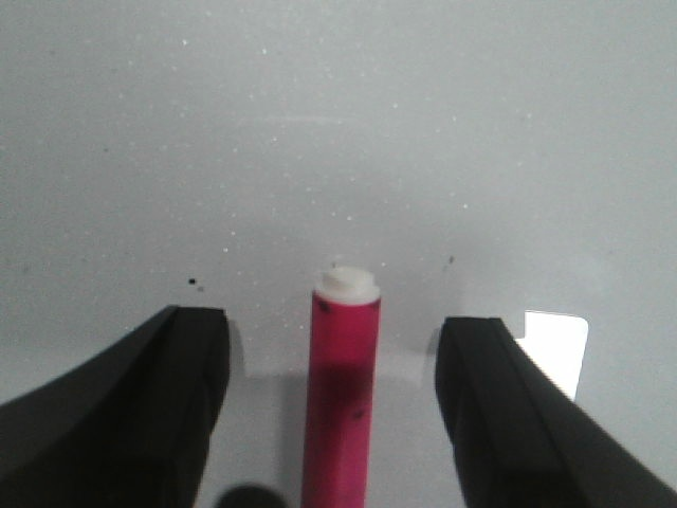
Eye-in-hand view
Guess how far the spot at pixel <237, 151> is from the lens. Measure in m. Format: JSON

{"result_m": 0.123}

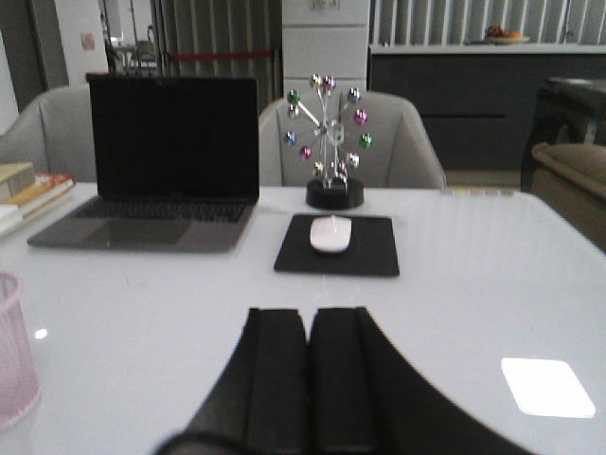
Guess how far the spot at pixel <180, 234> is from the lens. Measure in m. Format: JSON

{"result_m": 0.696}

